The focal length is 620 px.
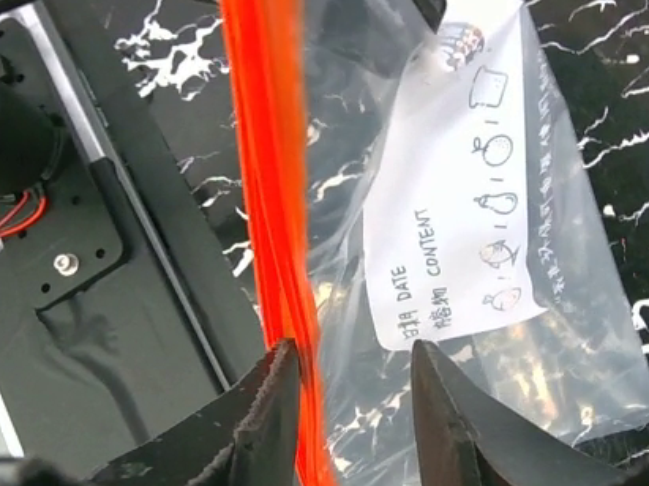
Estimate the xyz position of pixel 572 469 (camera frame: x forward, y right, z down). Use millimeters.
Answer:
(71, 30, 27)

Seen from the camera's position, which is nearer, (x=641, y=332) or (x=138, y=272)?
(x=641, y=332)

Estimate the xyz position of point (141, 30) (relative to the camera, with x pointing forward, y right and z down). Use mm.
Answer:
(423, -120, -140)

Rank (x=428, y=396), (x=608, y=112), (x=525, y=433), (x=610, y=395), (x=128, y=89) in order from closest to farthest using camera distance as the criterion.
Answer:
(x=525, y=433), (x=428, y=396), (x=610, y=395), (x=608, y=112), (x=128, y=89)

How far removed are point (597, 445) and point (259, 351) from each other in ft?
0.611

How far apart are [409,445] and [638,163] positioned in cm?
19.6

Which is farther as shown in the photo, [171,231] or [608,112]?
[171,231]

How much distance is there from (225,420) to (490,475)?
0.043 meters

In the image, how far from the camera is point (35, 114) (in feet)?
1.252

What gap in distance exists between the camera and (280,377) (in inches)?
4.66

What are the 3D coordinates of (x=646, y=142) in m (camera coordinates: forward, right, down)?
(0.329, 0.176, -0.055)

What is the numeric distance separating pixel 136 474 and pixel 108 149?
36.3 centimetres

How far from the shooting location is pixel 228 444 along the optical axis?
0.085 meters

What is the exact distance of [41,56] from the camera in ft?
1.410

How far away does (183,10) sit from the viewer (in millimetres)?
418

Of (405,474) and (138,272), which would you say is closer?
(405,474)

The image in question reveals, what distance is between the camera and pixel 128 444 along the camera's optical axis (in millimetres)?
350

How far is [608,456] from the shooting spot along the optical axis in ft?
0.967

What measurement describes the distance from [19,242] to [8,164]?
5.3 centimetres

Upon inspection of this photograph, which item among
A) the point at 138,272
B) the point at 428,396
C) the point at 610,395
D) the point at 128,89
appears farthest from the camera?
the point at 128,89

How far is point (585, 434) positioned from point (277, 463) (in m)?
0.246

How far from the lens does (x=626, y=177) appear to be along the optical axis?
32.7 cm

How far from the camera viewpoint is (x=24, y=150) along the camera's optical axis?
0.372m
